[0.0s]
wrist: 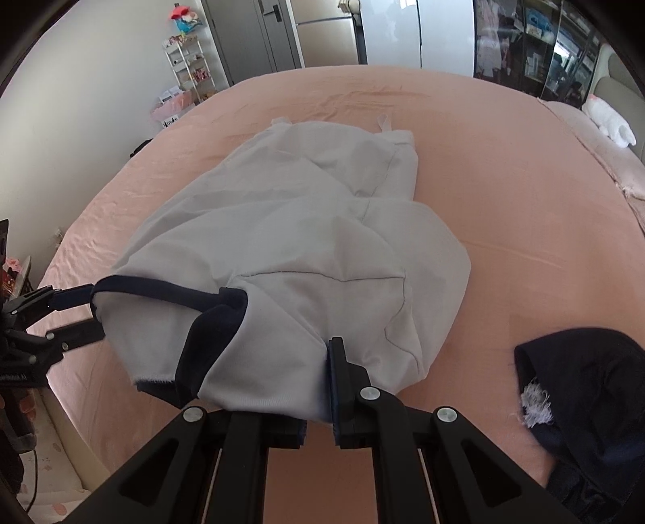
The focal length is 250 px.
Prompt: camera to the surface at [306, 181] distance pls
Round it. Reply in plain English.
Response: Its depth is about 10 in.

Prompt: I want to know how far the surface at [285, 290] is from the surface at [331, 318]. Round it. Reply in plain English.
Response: ~1 in

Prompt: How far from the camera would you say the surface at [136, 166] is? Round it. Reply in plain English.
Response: 20 in.

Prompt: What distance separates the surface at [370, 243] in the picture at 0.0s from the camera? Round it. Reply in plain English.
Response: The surface at [370, 243] in the picture at 0.0s sits about 6 in away.

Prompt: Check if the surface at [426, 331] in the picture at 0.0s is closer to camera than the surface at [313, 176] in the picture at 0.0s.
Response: Yep

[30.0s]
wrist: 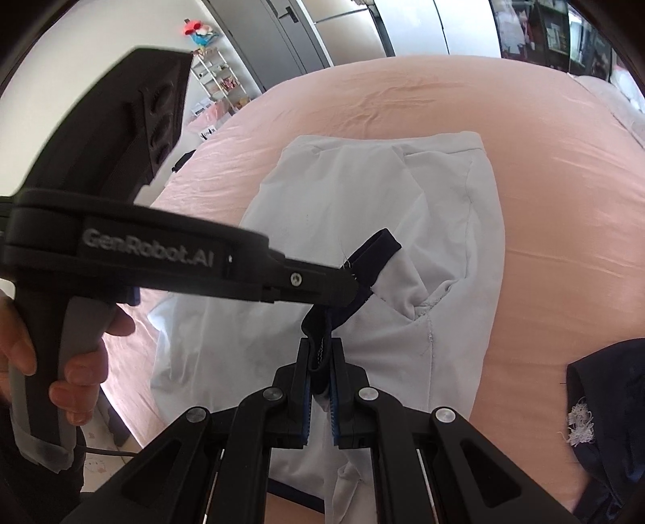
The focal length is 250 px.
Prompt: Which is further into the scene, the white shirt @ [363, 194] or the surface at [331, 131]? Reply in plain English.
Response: I'd go with the surface at [331, 131].

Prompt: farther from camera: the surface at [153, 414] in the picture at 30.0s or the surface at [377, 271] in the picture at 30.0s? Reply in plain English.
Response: Looks like the surface at [153, 414] in the picture at 30.0s.

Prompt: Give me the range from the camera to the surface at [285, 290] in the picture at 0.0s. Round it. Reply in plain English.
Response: It's about 5 in away.

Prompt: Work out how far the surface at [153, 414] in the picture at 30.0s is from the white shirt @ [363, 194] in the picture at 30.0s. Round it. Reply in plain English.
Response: Around 16 in.

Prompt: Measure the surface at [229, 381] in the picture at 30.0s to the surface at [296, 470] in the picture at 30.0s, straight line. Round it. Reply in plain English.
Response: Straight line: 4 in.

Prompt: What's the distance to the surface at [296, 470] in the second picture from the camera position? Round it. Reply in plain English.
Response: 6 in from the camera.

